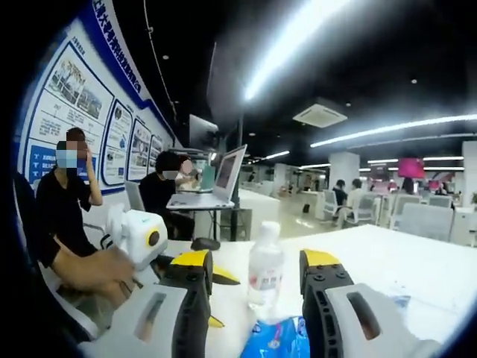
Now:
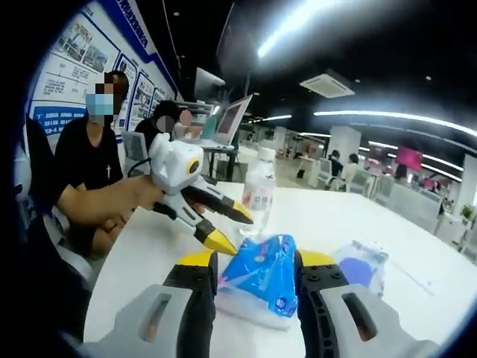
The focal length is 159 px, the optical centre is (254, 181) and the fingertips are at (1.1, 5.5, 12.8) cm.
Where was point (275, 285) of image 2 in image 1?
out of view
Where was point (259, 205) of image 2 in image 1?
[268, 285]
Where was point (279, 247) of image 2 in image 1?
[295, 333]
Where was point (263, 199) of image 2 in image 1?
[272, 279]
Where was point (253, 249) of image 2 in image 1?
[266, 332]
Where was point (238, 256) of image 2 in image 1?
[251, 343]
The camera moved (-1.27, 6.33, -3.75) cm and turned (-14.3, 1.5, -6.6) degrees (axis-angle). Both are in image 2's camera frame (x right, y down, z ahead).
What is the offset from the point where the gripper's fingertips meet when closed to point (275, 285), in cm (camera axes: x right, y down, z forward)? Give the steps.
In image 1: out of view, so can't triangulate
Estimated depth ≈ 14.6 cm
Right of the camera ≈ 2.2 cm
Down from the camera ≈ 11.4 cm
Offset = (right, down, depth) - fingertips = (2.2, 11.4, 14.6) - (1.1, 5.5, 12.8) = (1.1, 5.9, 1.8) cm
Between the fingers? no
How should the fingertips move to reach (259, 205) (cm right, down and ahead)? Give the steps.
In image 1: (268, 285)
Lens distortion: too large to triangulate
Estimated depth ≈ 28.4 cm
Right of the camera = (x - centre x) × depth / focal length = (259 - 254) × 28.4 / 159 = 0.9 cm
Down from the camera = (y - centre y) × depth / focal length = (205 - 181) × 28.4 / 159 = 4.3 cm
Offset = (right, down, depth) - fingertips = (0.9, 4.3, 28.4) - (1.1, 5.5, 12.8) = (-0.2, -1.2, 15.6) cm
Between the fingers? no
